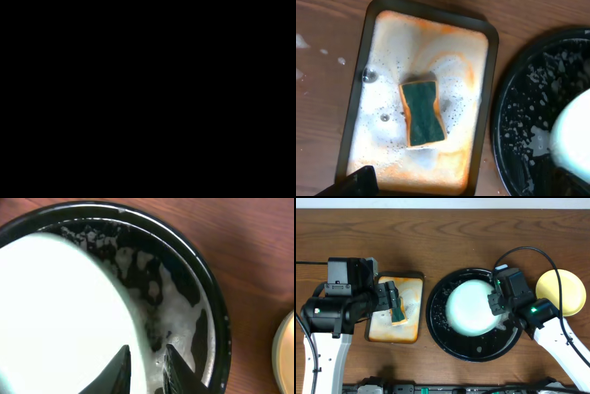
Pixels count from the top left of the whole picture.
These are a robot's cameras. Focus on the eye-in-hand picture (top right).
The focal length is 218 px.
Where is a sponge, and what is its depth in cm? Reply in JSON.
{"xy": [423, 111], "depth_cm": 30.3}
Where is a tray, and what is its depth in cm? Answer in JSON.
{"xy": [515, 141], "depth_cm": 36.3}
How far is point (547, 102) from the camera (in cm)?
37.7
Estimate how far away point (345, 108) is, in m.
0.310
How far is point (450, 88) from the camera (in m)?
0.335
